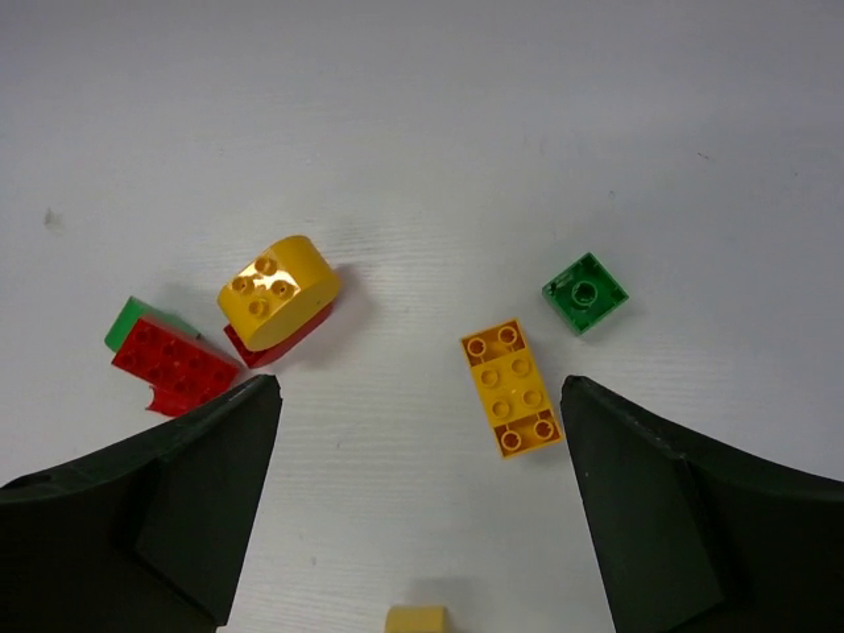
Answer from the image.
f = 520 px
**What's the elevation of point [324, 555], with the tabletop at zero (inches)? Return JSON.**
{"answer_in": 0.0}

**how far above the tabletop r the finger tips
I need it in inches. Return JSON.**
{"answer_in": 5.9}

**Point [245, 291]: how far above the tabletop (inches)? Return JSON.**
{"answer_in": 2.3}

